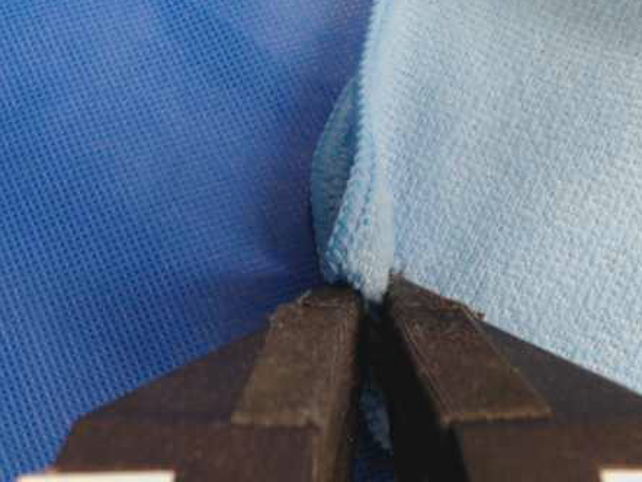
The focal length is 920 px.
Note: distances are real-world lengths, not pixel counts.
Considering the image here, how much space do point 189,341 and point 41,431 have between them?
29 mm

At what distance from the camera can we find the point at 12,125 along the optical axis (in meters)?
0.170

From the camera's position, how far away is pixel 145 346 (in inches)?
6.25

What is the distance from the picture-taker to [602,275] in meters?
0.165

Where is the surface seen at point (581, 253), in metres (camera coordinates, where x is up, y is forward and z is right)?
(-0.002, 0.166, 0.047)

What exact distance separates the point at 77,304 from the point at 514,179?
0.081m

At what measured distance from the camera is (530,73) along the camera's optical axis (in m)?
0.177

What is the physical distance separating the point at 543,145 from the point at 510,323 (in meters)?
0.034

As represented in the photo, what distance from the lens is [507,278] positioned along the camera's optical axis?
16.5 cm

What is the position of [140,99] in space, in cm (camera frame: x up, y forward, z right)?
(2.6, 17.1, -3.3)

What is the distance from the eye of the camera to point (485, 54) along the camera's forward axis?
0.180m

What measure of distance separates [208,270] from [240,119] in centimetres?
3.0

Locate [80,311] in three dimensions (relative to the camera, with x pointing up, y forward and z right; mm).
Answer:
(-12, 155, -40)

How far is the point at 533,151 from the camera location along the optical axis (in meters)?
0.172

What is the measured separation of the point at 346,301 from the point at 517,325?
1.54 inches

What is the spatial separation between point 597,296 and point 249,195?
0.211ft

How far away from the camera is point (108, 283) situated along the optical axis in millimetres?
157

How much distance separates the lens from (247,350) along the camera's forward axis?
0.361 ft
